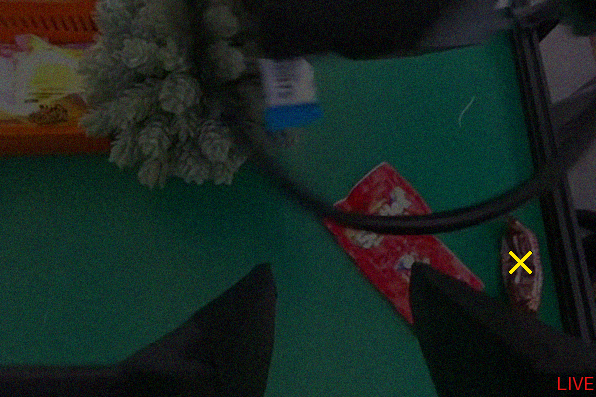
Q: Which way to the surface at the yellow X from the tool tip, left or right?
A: right
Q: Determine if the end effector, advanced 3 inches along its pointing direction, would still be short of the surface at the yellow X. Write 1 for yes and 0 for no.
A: 1
